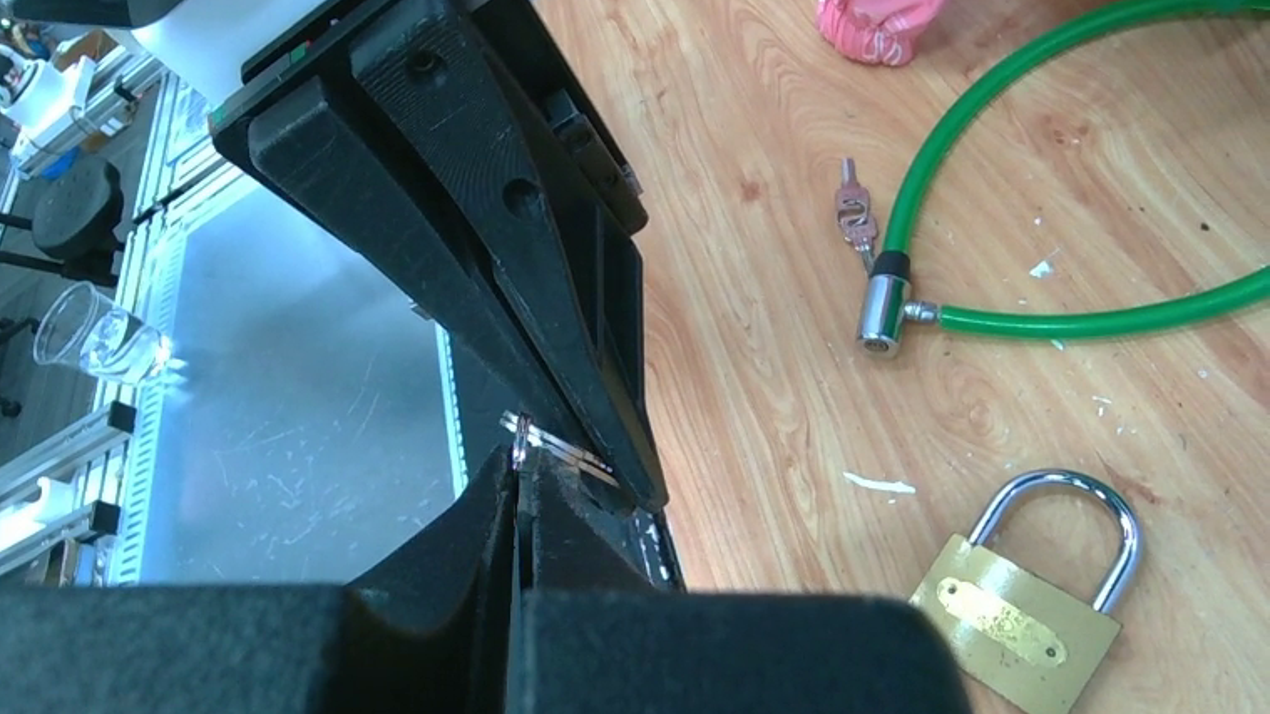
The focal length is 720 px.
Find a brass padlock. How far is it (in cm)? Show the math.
Pixel: (1031, 639)
Opposite edges: (975, 677), (1102, 484)
Span in pixels = sqrt((1102 - 975)**2 + (677 - 484)**2) = 231 px
Real span ~ 9.8 cm
Depth = focal length * real span / span in pixels = 720 * 9.8 / 231 = 30.5 cm
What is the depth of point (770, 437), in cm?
39.3
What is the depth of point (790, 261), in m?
0.433
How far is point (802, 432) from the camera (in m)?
0.385
